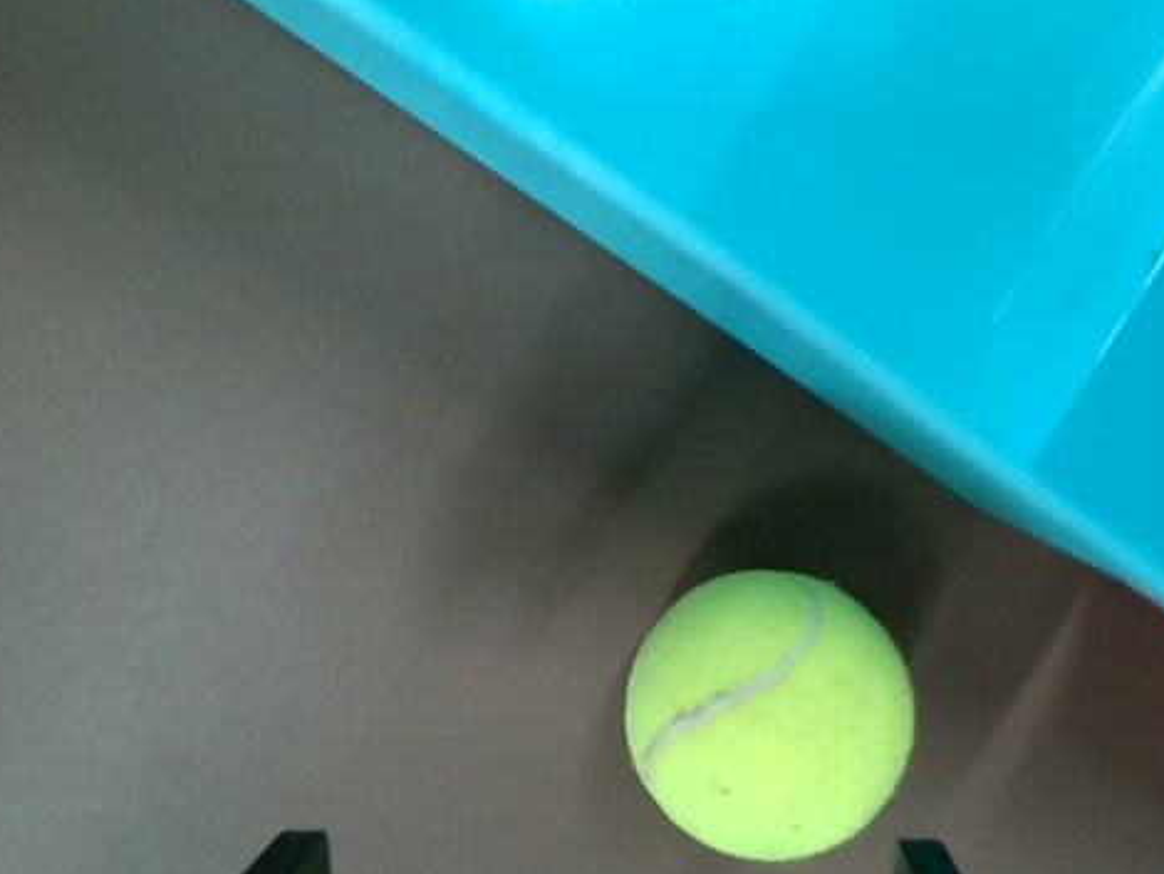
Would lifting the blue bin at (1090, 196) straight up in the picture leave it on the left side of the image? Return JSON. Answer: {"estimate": "no"}
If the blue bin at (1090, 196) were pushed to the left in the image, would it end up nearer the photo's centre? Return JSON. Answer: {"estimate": "yes"}
